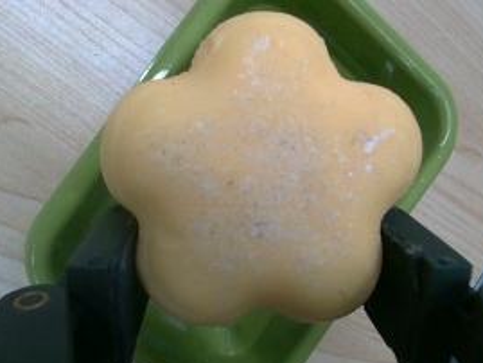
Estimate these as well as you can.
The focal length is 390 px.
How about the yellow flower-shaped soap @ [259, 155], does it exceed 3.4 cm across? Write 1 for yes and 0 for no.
1
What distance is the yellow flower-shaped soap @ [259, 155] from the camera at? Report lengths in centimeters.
6.9 cm
